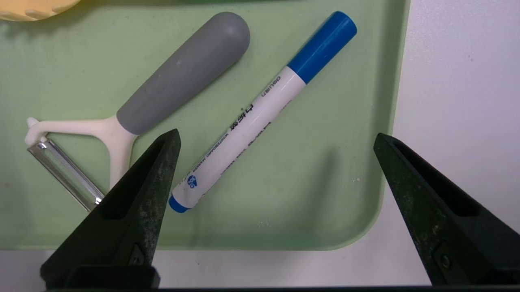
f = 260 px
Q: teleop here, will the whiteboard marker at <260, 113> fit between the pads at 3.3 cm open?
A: Yep
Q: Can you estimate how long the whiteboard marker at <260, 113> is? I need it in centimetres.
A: 14.6 cm
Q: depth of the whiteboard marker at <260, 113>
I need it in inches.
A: 5.7 in
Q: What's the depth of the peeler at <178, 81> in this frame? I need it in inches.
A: 5.4 in
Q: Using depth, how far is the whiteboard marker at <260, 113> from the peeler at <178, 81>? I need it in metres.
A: 0.047 m
